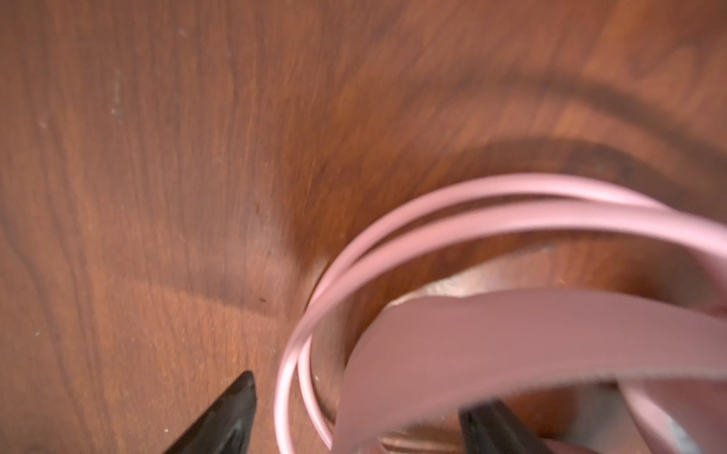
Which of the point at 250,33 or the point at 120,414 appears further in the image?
the point at 120,414

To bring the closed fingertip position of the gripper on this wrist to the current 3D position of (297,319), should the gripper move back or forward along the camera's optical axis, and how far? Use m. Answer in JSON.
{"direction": "forward", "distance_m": 0.023}

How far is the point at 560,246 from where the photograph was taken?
105 mm

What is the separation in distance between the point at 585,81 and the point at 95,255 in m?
0.187

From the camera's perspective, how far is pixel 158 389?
0.133 m

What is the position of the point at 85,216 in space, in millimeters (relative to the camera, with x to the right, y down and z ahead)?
(-102, -7, 96)

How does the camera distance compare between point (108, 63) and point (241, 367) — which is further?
point (241, 367)

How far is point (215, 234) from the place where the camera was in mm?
100

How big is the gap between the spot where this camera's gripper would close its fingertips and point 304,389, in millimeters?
50

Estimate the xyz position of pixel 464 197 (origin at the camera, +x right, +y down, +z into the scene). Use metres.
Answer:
(0.040, -0.013, 0.094)

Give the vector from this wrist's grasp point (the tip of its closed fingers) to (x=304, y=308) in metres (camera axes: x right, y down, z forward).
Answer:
(-0.023, -0.020, 0.020)

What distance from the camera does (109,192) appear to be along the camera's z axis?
0.092 m

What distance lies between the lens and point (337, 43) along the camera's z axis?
0.251 feet

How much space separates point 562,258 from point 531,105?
0.062 metres

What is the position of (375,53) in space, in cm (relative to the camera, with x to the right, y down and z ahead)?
(0.5, -5.2, 7.8)

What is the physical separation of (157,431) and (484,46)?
0.231m

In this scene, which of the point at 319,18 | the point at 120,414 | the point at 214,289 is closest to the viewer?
the point at 319,18

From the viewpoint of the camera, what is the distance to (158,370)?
12.7 cm

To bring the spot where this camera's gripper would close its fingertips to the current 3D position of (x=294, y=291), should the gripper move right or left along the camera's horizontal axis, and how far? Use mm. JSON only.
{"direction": "left", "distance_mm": 26}

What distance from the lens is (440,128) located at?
0.086 metres

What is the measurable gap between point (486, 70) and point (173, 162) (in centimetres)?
10.8

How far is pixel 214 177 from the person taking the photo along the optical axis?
3.59 inches

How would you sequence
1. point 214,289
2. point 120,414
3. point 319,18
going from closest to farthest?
point 319,18 → point 214,289 → point 120,414

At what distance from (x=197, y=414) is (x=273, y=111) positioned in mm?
155

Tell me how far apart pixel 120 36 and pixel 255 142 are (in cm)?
4.4

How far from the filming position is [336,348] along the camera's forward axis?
124mm

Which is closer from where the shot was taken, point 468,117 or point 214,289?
point 468,117
